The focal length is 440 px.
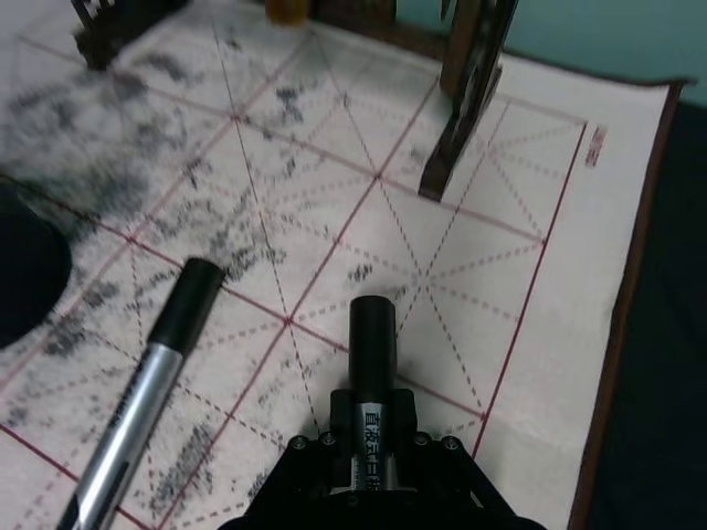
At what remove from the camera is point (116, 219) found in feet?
0.784

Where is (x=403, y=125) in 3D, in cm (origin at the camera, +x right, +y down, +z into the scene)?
(3.3, -8.8, 27.2)

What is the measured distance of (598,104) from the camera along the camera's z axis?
0.280 m

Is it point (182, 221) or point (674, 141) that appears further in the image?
point (674, 141)

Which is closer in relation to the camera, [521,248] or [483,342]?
[483,342]

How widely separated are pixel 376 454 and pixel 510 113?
0.226 meters

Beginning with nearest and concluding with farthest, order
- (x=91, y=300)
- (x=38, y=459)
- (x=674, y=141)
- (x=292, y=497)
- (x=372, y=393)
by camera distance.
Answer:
(x=292, y=497), (x=372, y=393), (x=38, y=459), (x=91, y=300), (x=674, y=141)

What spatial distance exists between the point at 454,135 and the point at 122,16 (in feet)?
0.812

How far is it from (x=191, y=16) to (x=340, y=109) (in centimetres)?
15.6

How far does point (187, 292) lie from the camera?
0.661ft

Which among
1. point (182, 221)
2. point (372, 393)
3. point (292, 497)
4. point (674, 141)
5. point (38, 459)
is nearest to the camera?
point (292, 497)

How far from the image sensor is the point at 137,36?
0.315 m

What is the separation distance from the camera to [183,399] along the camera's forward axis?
19.3cm

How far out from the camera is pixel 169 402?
7.55 inches

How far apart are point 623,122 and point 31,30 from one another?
42.2 cm

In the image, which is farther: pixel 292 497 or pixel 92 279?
pixel 92 279

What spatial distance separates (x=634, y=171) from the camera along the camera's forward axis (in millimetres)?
251

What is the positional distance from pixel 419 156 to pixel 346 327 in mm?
116

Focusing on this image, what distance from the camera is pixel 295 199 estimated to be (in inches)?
9.61

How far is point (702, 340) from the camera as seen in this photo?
200 mm

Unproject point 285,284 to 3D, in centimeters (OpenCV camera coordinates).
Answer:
(-3.3, 1.0, 21.9)

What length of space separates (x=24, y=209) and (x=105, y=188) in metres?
0.051

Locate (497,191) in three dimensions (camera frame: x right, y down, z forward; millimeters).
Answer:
(83, -42, 246)
